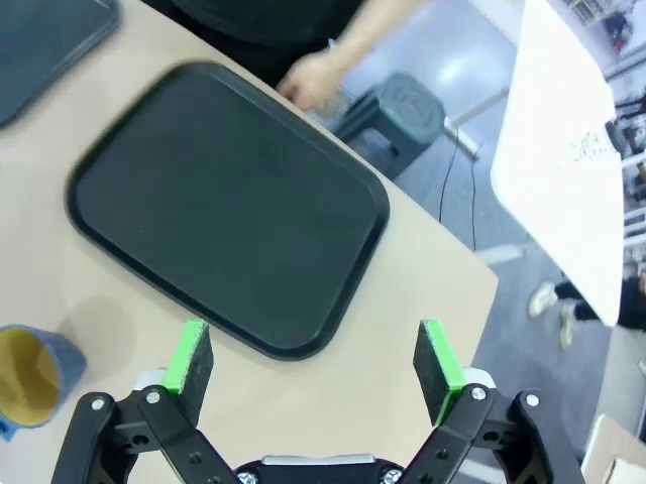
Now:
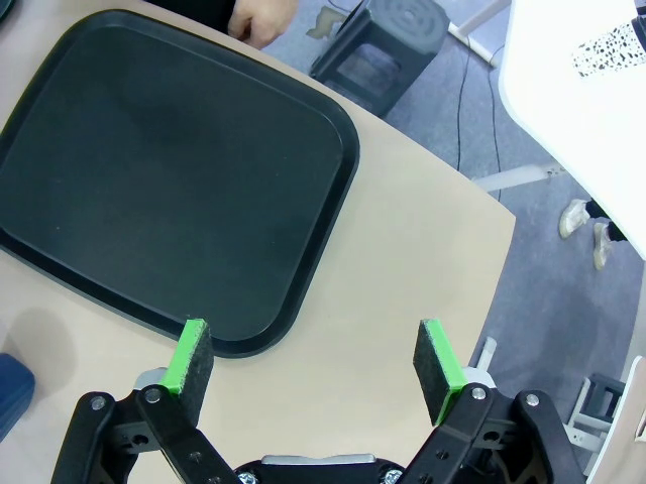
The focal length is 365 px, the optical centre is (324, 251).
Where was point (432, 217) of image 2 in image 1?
[435, 270]
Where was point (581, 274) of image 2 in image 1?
[547, 353]
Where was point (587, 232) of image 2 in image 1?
[555, 313]
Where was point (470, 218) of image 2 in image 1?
[463, 274]
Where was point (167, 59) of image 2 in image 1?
[249, 115]
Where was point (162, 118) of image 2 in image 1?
[242, 161]
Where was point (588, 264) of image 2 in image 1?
[555, 344]
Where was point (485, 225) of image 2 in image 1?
[474, 281]
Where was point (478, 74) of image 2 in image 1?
[463, 164]
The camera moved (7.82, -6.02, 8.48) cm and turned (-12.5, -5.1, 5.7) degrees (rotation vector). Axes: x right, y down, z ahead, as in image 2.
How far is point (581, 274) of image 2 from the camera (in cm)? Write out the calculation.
Same point in image 1: (547, 353)
Lens distortion: too large to triangulate
Depth by eye ~ 168.8 cm
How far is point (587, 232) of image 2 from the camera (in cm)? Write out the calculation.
Same point in image 1: (555, 313)
Lens distortion: too large to triangulate
Depth by eye ~ 171.6 cm
